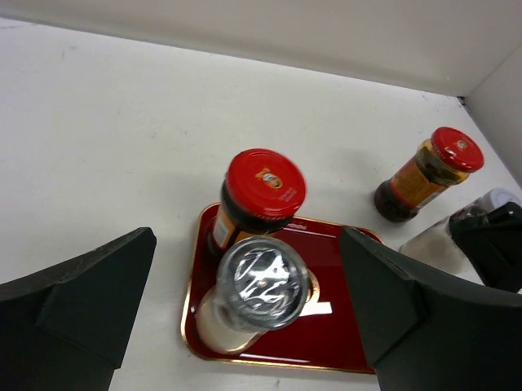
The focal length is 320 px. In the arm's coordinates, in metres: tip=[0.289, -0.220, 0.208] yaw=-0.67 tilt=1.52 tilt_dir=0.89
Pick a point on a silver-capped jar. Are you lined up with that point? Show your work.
Silver-capped jar: pixel (258, 295)
Where the gripper would land if lowered straight down: (215, 285)
Gap right in the image ≈ 0.027 m
Gap up in the image ≈ -0.005 m
Image right, in the arm's axes = (cos(yaw), sin(yaw)) = (cos(-0.67), sin(-0.67)) = (0.784, -0.621)
Image up, in the arm's axes = (-sin(yaw), cos(yaw)) = (0.621, 0.784)
Move = gap right · image right + gap up · image up = 0.027 · (0.784, -0.621) + (-0.005) · (0.621, 0.784) = (0.018, -0.021) m
Target = tip + move = (0.289, -0.220) + (0.018, -0.021) = (0.307, -0.241) m
Distance to move = √(0.018² + (-0.021)²) = 0.028 m
Lined up (within 0.02 m)? 0.028 ≥ 0.02, so no
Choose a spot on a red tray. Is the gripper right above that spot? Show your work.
Red tray: pixel (321, 340)
Where the gripper would land if lowered straight down: (215, 285)
Gap right in the image ≈ 0.140 m
Gap up in the image ≈ 0.004 m
Image right, in the arm's axes = (cos(yaw), sin(yaw)) = (cos(-0.67), sin(-0.67)) = (0.784, -0.621)
Image up, in the arm's axes = (-sin(yaw), cos(yaw)) = (0.621, 0.784)
Move = gap right · image right + gap up · image up = 0.140 · (0.784, -0.621) + 0.004 · (0.621, 0.784) = (0.112, -0.084) m
Target = tip + move = (0.289, -0.220) + (0.112, -0.084) = (0.401, -0.304) m
Distance to move = √(0.112² + (-0.084)²) = 0.140 m
Lined up (within 0.02 m)? 0.140 ≥ 0.02, so no
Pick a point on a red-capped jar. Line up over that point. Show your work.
Red-capped jar: pixel (449, 156)
Where the gripper would land if lowered straight down: (215, 285)
Gap right in the image ≈ 0.248 m
Gap up in the image ≈ 0.172 m
Image right, in the arm's axes = (cos(yaw), sin(yaw)) = (cos(-0.67), sin(-0.67)) = (0.784, -0.621)
Image up, in the arm's axes = (-sin(yaw), cos(yaw)) = (0.621, 0.784)
Move = gap right · image right + gap up · image up = 0.248 · (0.784, -0.621) + 0.172 · (0.621, 0.784) = (0.301, -0.019) m
Target = tip + move = (0.289, -0.220) + (0.301, -0.019) = (0.590, -0.239) m
Distance to move = √(0.301² + (-0.019)²) = 0.302 m
Lined up to begin with (within 0.02 m)? 0.302 ≥ 0.02, so no
